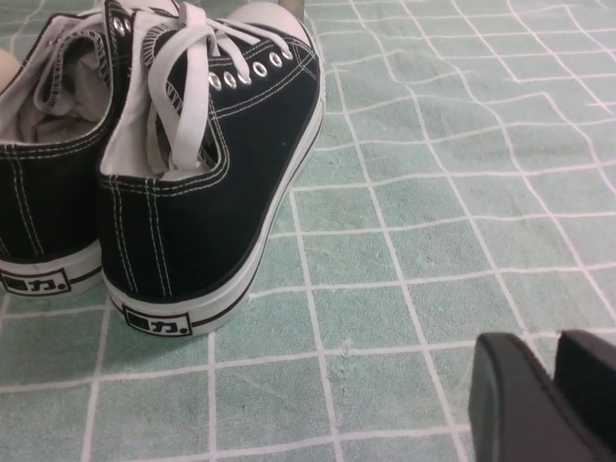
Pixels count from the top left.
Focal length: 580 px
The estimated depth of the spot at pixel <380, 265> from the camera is 30 cm.
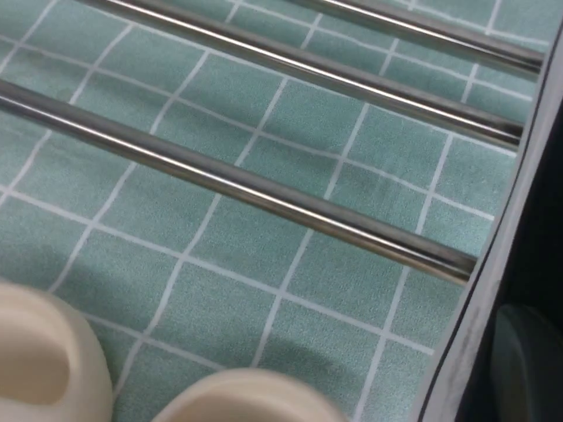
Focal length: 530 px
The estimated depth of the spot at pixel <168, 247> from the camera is 24 cm.
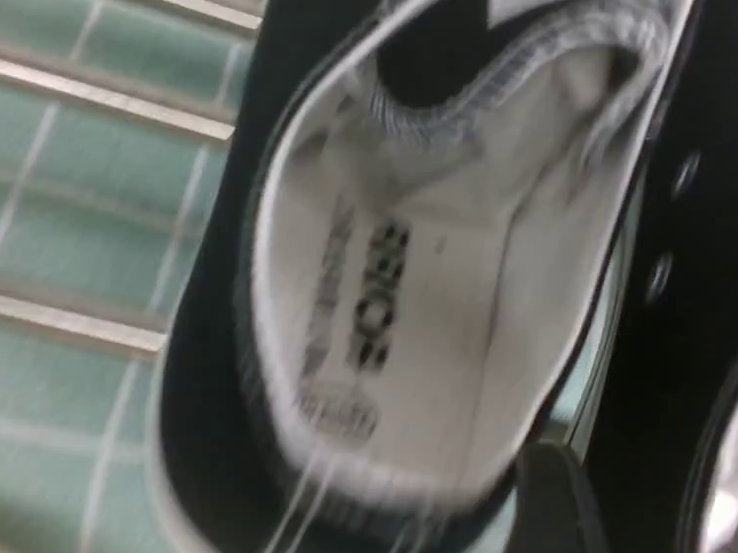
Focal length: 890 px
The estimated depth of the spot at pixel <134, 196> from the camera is 27 cm.
